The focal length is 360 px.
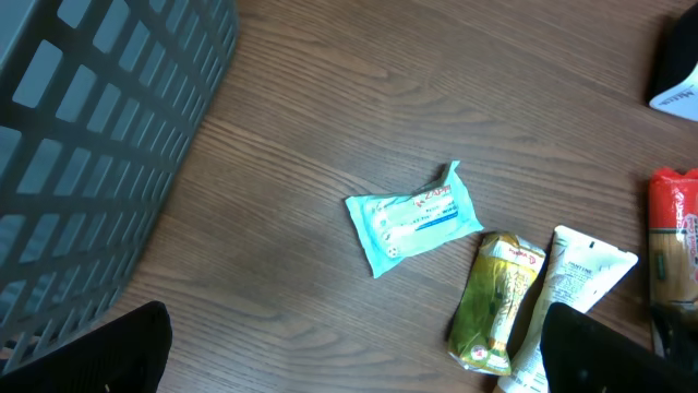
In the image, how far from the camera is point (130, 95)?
20.2cm

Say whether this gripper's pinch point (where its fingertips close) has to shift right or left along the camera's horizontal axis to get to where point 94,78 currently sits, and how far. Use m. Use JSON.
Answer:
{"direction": "left", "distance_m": 0.121}

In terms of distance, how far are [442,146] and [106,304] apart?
0.358 meters

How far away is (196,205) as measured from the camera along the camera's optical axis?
0.361 metres

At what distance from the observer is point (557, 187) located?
39.9 cm

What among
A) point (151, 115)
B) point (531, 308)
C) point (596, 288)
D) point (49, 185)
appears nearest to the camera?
point (49, 185)

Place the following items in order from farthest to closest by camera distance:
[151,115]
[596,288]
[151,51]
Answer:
1. [596,288]
2. [151,115]
3. [151,51]

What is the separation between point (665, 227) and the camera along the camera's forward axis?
1.233 feet

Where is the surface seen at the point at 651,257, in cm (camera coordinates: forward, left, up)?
(38.9, -33.4, -6.5)

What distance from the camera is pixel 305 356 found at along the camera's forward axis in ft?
1.193

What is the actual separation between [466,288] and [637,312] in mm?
205

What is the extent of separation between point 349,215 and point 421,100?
149 mm

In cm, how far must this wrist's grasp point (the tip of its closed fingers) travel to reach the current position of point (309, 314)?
28.7

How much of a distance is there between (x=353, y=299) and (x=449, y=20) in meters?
0.328

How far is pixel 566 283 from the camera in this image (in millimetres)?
358

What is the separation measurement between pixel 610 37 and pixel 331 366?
1.618ft

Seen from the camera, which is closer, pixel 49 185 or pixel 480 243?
pixel 49 185

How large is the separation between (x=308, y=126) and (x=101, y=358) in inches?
12.74

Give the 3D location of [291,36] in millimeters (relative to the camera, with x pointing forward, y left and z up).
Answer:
(380, 64, 174)

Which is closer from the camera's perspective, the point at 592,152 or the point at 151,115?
the point at 151,115

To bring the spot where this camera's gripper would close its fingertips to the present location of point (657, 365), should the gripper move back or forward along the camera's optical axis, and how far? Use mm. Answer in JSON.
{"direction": "back", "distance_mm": 32}

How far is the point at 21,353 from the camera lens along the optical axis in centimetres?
20.6

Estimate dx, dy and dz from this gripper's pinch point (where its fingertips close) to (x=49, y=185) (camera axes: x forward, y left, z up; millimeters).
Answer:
(72, 143, 40)

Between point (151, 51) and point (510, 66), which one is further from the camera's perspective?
point (510, 66)

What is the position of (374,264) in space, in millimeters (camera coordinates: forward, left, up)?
(358, -24, -67)

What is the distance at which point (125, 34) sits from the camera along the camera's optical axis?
0.176 m

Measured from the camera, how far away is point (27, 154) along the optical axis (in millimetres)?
147
